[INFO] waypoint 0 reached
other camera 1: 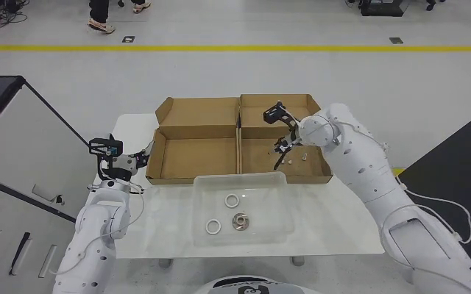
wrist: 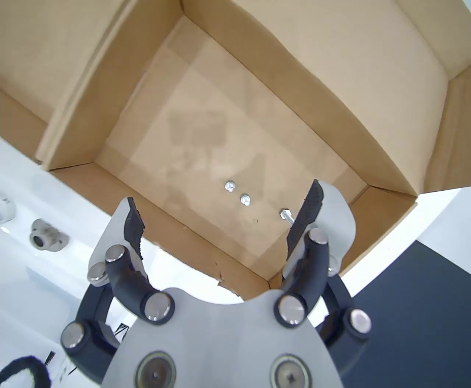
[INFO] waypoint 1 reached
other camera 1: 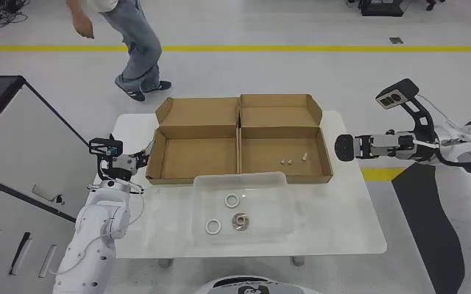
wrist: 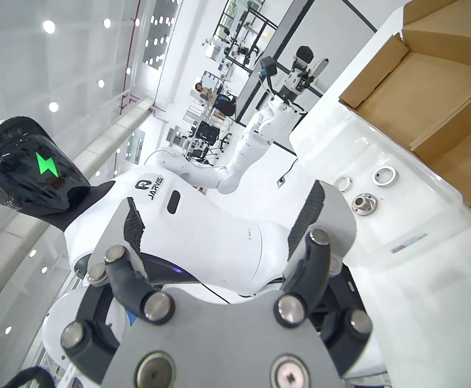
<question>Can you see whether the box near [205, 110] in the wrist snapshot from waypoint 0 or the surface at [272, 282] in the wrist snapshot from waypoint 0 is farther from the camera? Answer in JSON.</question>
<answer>{"answer": "surface at [272, 282] in the wrist snapshot from waypoint 0"}</answer>
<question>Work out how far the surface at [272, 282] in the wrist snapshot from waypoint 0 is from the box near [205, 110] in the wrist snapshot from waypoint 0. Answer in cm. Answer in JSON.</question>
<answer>{"answer_cm": 26.0}</answer>
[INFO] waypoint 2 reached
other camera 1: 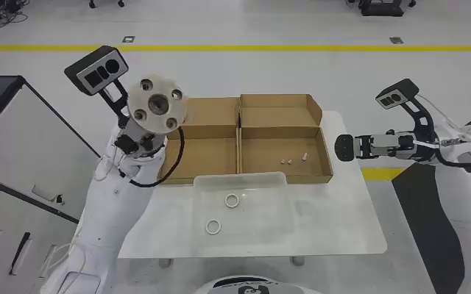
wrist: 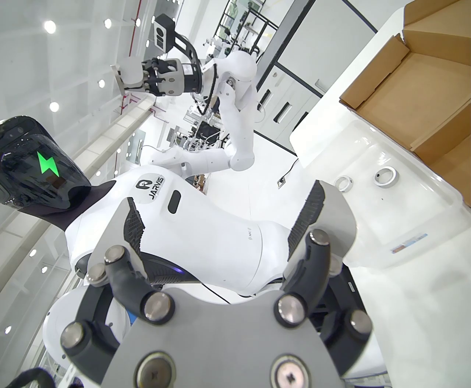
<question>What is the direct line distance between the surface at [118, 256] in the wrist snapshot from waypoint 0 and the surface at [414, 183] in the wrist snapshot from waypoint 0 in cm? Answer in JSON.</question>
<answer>{"answer_cm": 25.8}</answer>
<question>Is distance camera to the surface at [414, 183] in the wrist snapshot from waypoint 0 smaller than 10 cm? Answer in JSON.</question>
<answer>{"answer": false}</answer>
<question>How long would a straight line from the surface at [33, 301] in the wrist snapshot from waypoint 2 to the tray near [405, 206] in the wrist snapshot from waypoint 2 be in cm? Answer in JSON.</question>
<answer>{"answer_cm": 599.8}</answer>
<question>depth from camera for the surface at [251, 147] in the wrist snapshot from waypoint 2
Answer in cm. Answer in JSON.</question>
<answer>{"answer_cm": 55.4}</answer>
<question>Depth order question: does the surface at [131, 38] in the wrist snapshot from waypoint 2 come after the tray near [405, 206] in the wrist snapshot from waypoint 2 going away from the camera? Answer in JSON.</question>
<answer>{"answer": true}</answer>
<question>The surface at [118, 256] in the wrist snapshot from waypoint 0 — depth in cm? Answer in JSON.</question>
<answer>{"answer_cm": 7.5}</answer>
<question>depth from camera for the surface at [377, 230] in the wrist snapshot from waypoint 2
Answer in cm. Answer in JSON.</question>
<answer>{"answer_cm": 36.6}</answer>
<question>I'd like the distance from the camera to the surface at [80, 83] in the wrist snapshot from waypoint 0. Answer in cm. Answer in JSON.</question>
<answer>{"answer_cm": 14.1}</answer>
